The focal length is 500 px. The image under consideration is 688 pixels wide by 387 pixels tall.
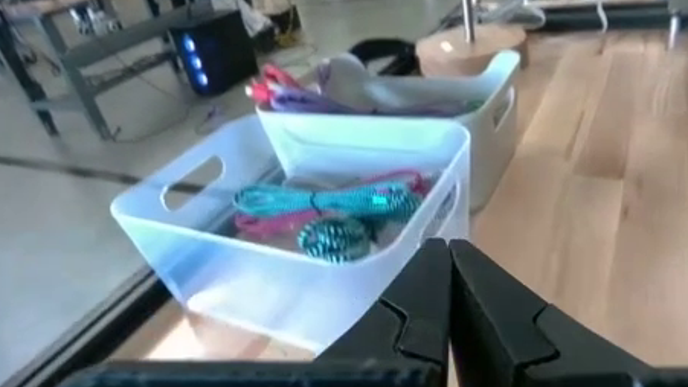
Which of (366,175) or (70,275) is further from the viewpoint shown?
(70,275)

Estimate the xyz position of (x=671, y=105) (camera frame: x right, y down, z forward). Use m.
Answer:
(0.308, -0.083, 0.427)

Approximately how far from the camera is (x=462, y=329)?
85 mm

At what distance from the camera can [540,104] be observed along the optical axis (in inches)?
19.40

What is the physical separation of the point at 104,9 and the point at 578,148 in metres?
3.747

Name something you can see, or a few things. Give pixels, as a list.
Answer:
- transparent bin (266,281)

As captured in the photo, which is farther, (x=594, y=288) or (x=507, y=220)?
(x=507, y=220)

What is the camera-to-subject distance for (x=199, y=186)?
0.380m

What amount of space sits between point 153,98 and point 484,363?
405.1cm

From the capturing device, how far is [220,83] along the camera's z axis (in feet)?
11.950

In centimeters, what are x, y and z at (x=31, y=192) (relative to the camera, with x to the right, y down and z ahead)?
(-168.1, -0.6, 289.0)

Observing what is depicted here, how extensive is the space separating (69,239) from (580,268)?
2459 millimetres

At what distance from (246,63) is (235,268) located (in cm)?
370.1

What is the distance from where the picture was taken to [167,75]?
4.006 m

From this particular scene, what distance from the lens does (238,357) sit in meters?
0.301

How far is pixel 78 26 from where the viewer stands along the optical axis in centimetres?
337.9

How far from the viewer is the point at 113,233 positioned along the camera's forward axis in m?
2.294

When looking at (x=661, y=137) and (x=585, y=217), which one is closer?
(x=585, y=217)
